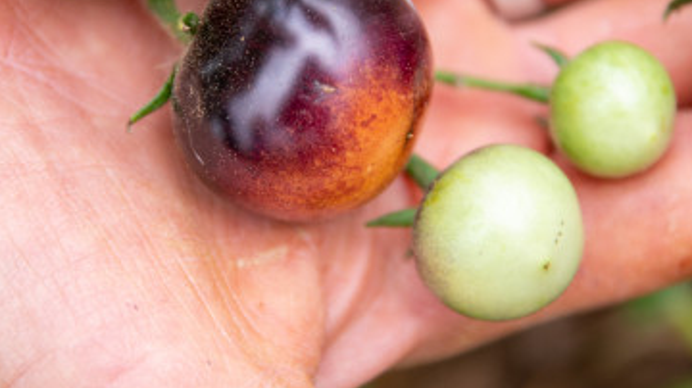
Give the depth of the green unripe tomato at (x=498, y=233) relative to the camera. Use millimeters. around 240 millimeters
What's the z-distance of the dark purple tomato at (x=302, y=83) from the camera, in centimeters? around 23.3 centimeters
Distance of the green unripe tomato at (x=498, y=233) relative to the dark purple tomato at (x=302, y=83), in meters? around 0.034 meters
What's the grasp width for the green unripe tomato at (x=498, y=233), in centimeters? around 2.3 centimeters
